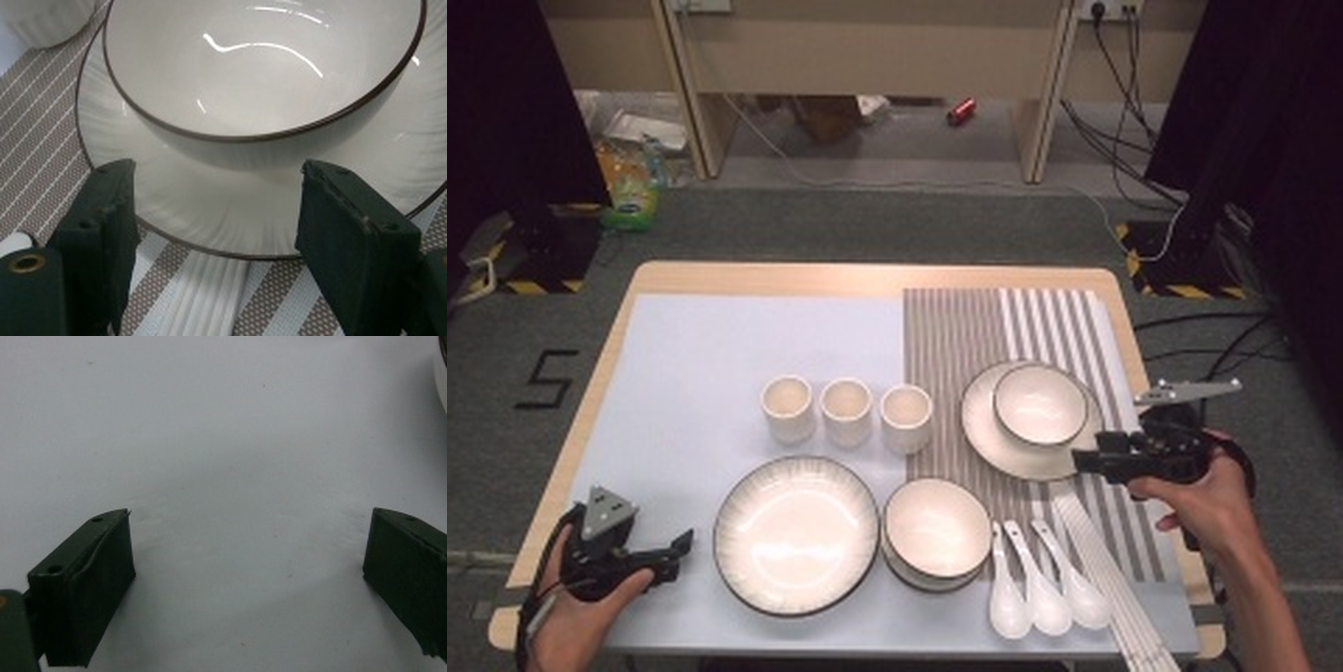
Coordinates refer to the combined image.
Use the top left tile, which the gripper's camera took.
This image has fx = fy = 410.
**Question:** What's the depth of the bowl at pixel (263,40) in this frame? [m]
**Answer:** 0.203 m or so.

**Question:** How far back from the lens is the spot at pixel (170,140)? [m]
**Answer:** I'd estimate 0.142 m.

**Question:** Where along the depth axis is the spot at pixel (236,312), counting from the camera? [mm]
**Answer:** The camera is 176 mm from the spot at pixel (236,312).

